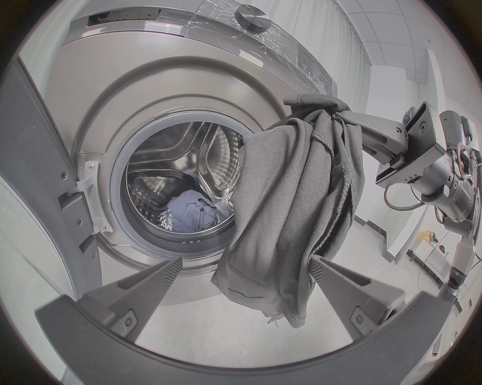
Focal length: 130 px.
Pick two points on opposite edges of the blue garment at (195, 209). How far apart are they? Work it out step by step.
Actual size ≈ 15.2 cm
Edge pixels: (171, 215), (214, 205)
Size in the image = sqrt((214 - 171)^2 + (215 - 205)^2) = 44 px
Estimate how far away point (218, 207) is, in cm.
54.8
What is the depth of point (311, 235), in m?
0.095
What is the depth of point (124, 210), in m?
0.179
